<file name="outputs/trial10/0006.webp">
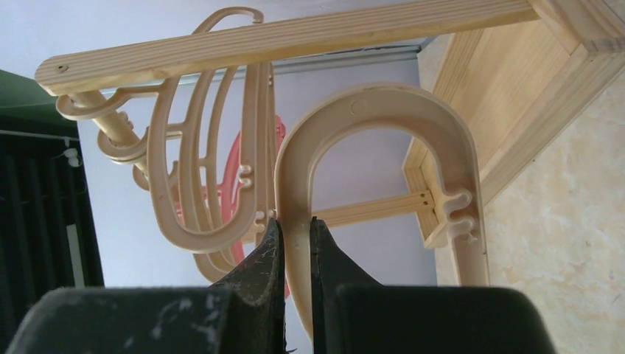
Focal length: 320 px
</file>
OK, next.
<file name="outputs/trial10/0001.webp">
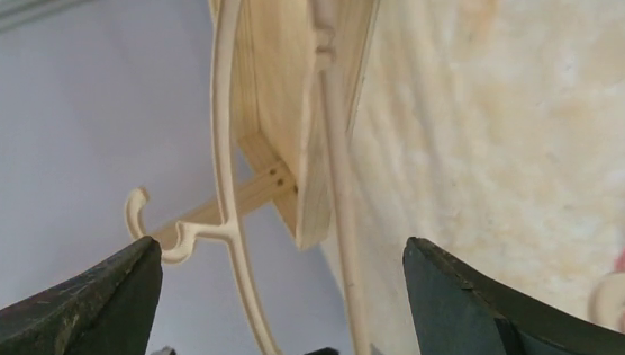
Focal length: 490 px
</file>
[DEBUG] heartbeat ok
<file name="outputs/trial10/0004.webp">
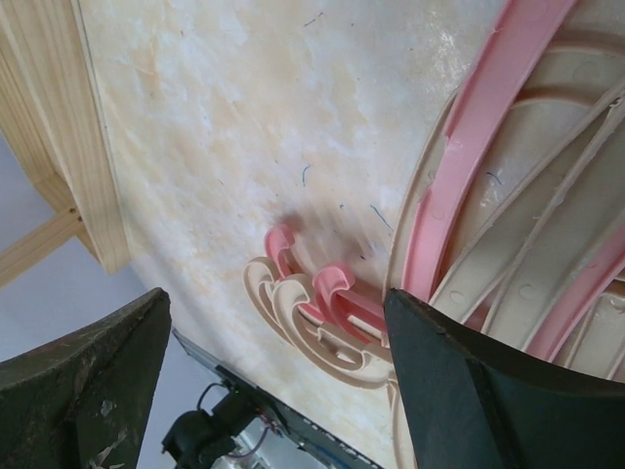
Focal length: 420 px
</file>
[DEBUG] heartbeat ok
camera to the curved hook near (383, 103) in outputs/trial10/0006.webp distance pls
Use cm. I'd estimate 12.8 cm.
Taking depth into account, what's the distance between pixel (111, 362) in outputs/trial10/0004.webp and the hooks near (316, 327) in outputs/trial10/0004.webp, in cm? ~16.7 cm
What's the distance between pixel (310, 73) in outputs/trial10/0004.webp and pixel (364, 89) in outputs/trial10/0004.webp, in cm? Roughly 3.0 cm.
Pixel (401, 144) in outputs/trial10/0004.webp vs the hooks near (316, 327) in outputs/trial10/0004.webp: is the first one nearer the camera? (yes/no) yes
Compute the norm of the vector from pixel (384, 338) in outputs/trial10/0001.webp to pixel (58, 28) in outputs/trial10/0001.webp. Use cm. Looks like 69.6 cm.
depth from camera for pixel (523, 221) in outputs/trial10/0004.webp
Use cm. The camera is 12.7 cm from pixel (523, 221) in outputs/trial10/0004.webp.
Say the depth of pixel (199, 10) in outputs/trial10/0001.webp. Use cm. Roughly 81.2 cm from the viewpoint.
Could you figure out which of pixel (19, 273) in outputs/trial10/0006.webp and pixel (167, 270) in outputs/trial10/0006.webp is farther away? Pixel (19, 273) in outputs/trial10/0006.webp, I'd say.
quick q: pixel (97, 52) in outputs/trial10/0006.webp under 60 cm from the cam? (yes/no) yes
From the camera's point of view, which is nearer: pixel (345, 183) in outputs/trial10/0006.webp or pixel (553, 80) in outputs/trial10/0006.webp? Going with pixel (553, 80) in outputs/trial10/0006.webp.
